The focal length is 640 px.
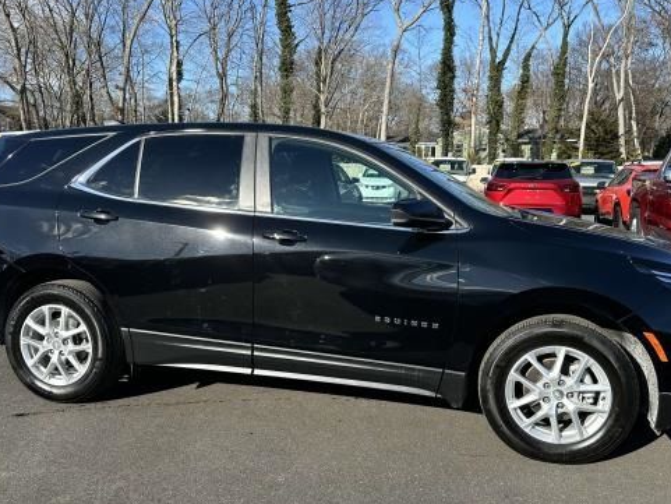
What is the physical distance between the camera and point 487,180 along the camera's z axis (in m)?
13.4

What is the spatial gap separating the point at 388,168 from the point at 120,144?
5.79 feet

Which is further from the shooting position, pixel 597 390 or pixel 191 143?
pixel 191 143

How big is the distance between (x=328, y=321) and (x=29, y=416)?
1.94 meters

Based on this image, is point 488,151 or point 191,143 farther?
point 488,151

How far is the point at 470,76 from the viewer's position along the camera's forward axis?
46.1 meters

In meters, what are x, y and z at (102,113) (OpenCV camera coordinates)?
(-21.00, -12.46, 58.20)

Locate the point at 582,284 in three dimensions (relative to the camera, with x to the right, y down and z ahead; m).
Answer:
(1.29, 0.17, 3.34)

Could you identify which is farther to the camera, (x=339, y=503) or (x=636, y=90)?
(x=636, y=90)

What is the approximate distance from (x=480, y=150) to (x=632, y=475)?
184ft

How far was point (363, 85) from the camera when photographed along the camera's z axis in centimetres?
6068

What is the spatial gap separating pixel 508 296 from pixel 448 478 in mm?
989

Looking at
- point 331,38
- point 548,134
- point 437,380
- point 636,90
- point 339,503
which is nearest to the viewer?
point 339,503

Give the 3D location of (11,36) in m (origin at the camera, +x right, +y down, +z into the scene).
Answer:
(-18.40, -12.22, 36.74)

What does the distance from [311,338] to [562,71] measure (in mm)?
46814

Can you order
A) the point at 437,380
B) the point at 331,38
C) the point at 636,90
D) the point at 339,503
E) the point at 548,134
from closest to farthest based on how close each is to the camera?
the point at 339,503 < the point at 437,380 < the point at 331,38 < the point at 548,134 < the point at 636,90

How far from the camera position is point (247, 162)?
3.95m

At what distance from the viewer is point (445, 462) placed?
3434 millimetres

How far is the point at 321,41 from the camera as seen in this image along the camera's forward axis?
38656mm

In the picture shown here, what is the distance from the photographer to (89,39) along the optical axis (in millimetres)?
42773

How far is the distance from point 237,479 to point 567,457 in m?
1.73

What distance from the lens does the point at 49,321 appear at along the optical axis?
162 inches

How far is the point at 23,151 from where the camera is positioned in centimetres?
446
